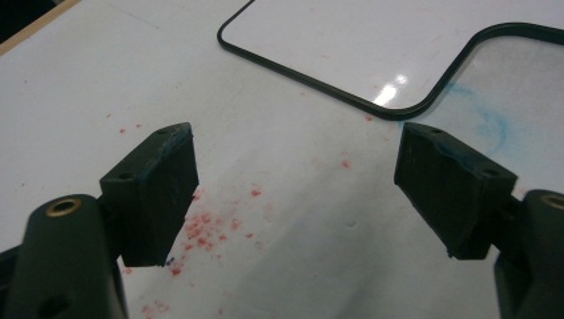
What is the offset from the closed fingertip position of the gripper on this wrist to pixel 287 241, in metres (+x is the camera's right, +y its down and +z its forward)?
(-0.002, 0.041, 0.019)

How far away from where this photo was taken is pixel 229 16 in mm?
230

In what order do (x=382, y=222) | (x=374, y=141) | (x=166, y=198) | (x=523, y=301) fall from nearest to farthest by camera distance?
(x=523, y=301), (x=166, y=198), (x=382, y=222), (x=374, y=141)

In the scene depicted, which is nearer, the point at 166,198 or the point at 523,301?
the point at 523,301

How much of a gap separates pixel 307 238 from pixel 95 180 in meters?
0.136

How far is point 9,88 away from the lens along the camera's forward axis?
0.852 feet

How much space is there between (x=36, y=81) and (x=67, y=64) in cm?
3.0

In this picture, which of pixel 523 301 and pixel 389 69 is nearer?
pixel 523 301

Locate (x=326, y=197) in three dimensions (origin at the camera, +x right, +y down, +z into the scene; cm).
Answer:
(2.0, 1.7, 13.3)

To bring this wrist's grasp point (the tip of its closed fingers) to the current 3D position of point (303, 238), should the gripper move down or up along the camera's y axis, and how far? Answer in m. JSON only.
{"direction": "down", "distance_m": 0.039}

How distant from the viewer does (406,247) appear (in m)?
0.114

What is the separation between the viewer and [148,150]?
8.6 centimetres

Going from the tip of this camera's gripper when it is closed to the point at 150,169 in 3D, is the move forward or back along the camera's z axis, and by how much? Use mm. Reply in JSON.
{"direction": "back", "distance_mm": 31}

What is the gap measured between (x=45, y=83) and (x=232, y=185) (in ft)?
0.726

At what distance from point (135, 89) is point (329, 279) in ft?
0.619

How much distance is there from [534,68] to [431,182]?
104 mm

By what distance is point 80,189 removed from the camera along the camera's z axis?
17.4cm

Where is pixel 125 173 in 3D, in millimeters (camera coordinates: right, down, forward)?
(-41, 4, 75)

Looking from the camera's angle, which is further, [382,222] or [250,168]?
[250,168]

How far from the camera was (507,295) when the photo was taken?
6.7cm

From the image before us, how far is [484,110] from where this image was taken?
135 mm

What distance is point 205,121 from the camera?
17.7 centimetres

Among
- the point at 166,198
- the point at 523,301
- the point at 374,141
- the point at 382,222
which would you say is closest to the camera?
the point at 523,301

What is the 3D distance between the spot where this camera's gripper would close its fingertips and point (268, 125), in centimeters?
5.8

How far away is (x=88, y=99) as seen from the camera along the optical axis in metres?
0.221

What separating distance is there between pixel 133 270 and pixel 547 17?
24.3 centimetres

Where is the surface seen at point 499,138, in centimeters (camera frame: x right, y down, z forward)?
(9.6, -0.9, 12.6)
